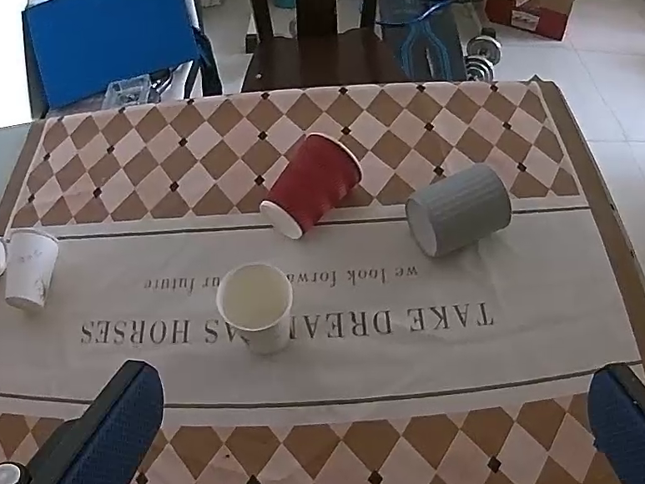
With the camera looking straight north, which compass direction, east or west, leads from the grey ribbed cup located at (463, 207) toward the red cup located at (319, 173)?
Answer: West.
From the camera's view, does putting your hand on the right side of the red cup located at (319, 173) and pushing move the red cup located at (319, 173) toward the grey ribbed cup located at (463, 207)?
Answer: No.
